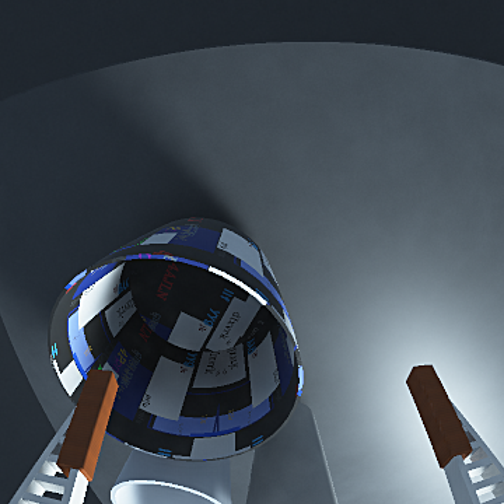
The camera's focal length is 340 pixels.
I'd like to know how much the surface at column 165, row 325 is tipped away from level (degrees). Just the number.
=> 0
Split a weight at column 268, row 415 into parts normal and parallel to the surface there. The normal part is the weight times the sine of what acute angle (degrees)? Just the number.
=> 4
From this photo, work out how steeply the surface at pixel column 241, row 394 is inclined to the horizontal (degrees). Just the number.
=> 84
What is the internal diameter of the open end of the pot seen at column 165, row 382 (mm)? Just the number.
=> 111
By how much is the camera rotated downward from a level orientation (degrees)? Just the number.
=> 71
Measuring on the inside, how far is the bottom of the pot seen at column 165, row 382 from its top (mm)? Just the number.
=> 87
